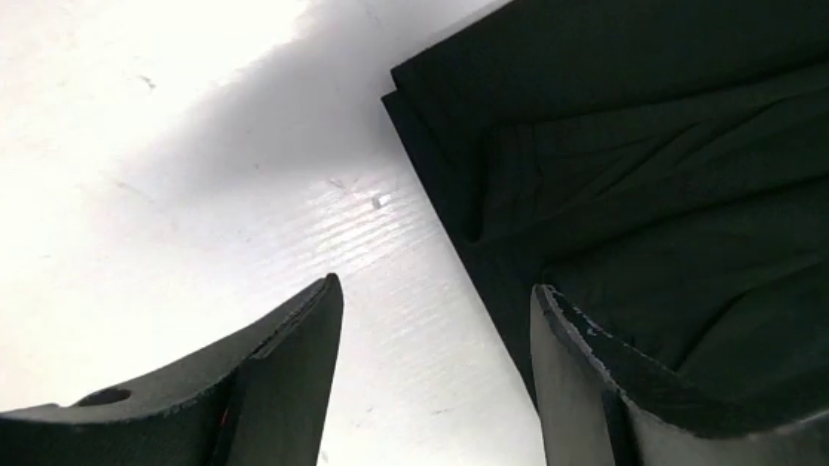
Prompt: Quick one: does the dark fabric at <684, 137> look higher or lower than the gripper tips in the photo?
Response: higher

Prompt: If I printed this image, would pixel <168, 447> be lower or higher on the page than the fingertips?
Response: lower

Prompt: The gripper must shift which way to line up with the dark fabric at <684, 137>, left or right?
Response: right

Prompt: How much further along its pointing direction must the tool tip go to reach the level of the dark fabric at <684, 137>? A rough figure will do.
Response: 8cm

